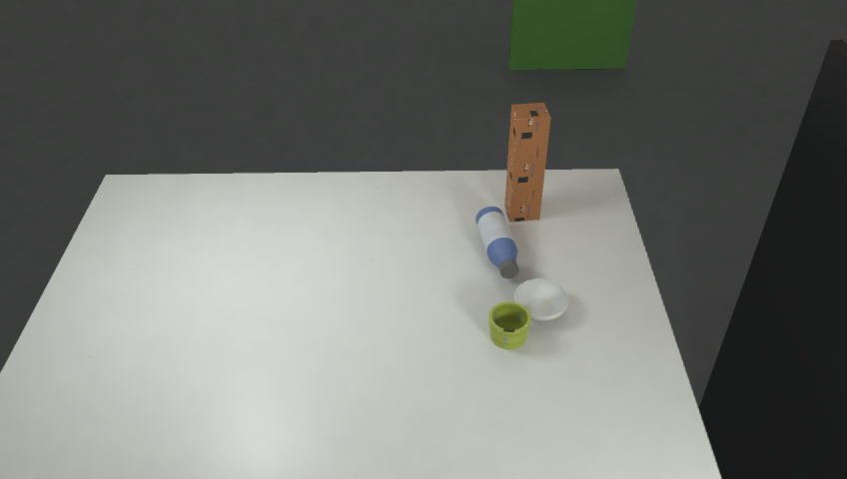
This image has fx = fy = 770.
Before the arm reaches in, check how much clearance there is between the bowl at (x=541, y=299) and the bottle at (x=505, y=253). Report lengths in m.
approx. 0.026 metres

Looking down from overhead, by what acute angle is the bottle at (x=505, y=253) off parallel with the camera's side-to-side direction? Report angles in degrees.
approx. 80°

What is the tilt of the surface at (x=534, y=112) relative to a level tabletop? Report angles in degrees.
approx. 0°

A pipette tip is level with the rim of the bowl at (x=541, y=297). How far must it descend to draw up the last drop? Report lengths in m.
approx. 0.022 metres

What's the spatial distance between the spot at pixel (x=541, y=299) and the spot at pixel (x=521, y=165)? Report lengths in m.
approx. 0.227 metres

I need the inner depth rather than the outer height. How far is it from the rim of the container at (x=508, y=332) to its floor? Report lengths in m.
approx. 0.035 metres

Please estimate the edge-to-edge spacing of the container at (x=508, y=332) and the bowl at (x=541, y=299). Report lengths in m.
approx. 0.007 metres

